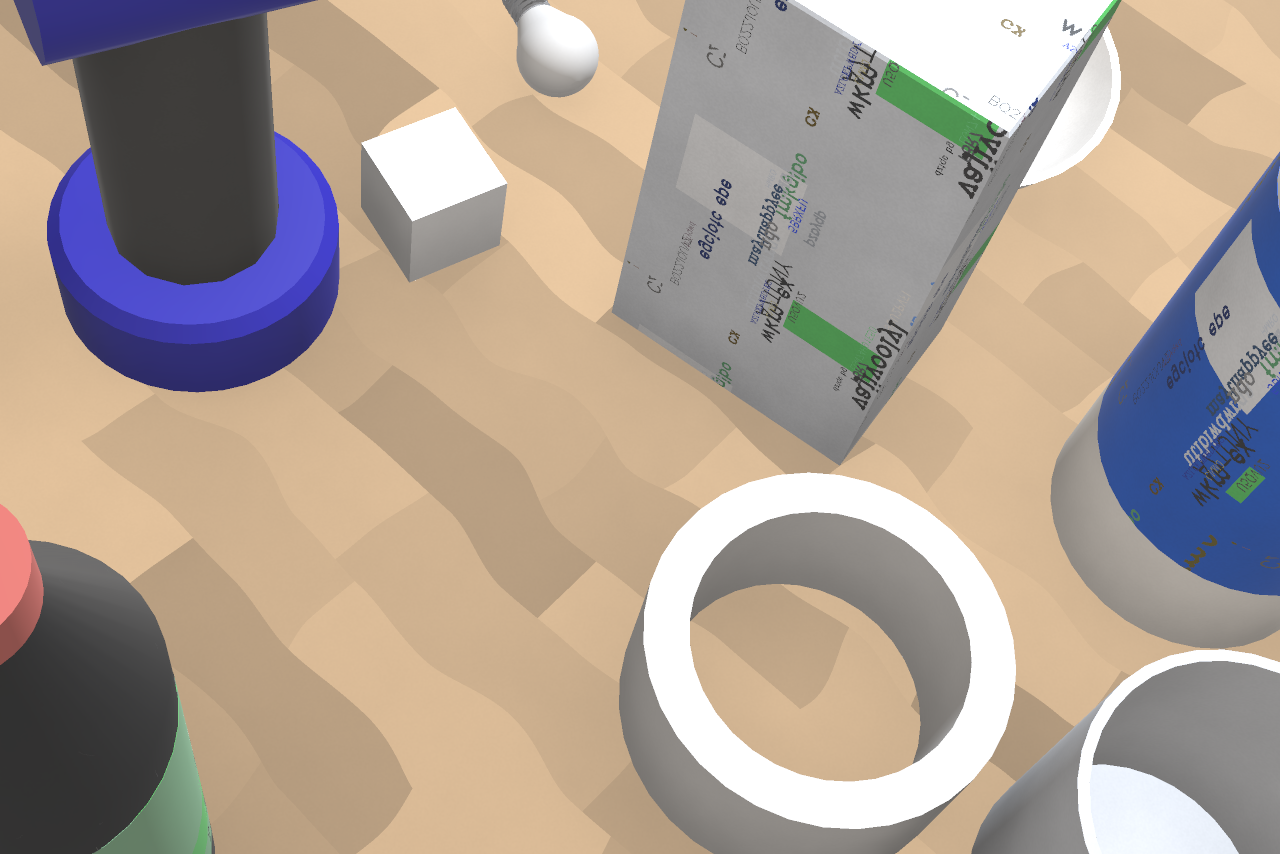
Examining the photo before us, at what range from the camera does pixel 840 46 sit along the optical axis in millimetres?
408

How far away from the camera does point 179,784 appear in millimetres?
366

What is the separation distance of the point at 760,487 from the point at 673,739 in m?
0.08

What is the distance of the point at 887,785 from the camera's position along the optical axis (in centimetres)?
43.6

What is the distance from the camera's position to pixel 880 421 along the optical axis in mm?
547

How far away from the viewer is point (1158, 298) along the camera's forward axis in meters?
0.59

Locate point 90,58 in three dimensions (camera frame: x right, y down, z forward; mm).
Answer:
(-134, -90, 420)

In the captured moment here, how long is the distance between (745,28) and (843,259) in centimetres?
7.2

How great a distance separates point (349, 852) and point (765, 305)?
0.19 m

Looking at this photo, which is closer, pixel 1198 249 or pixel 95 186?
pixel 95 186

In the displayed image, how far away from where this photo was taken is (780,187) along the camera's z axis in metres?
0.46

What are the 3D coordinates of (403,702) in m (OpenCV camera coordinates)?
(-0.066, 0.077, 0.479)

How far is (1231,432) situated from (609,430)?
0.18 meters

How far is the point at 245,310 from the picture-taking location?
1.616 feet

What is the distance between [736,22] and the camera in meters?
0.42

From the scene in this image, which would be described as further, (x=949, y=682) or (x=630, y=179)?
(x=630, y=179)
